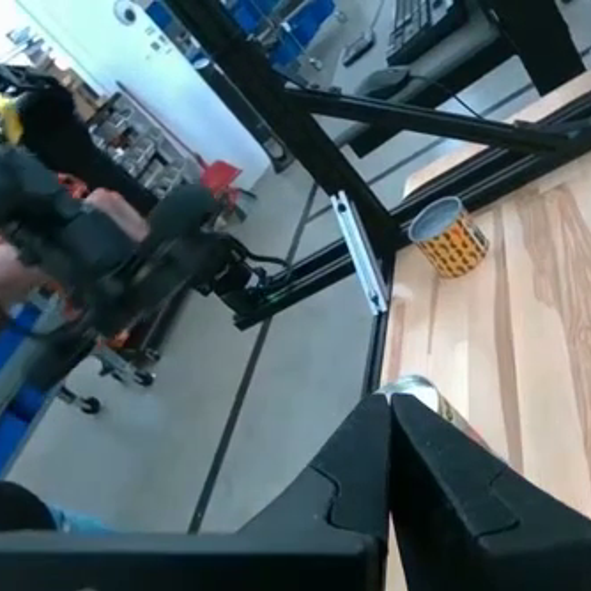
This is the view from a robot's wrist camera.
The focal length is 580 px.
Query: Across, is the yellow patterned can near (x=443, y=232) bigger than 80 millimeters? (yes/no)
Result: no
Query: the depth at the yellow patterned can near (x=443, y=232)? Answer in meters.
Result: 0.572 meters
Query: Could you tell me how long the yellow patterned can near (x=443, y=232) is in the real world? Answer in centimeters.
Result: 8.1 centimeters
